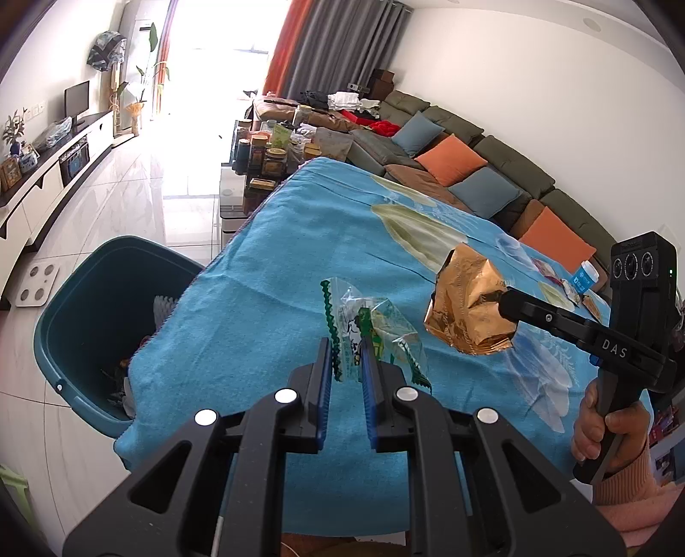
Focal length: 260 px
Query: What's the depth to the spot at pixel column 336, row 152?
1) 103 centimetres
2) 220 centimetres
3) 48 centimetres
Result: 1
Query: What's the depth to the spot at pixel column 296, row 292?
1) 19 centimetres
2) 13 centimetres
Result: 1
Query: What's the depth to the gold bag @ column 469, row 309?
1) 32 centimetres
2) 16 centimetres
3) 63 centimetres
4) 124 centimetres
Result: 2
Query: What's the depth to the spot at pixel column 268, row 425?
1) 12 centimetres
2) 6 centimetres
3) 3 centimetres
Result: 2
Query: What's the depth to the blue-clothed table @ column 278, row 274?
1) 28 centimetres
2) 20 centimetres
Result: 2
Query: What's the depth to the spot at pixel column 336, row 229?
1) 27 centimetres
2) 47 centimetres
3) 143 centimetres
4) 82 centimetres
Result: 1
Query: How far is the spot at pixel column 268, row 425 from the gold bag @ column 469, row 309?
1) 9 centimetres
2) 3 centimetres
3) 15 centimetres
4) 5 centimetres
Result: 3
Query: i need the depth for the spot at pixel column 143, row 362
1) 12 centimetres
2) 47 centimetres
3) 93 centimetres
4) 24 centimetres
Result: 1
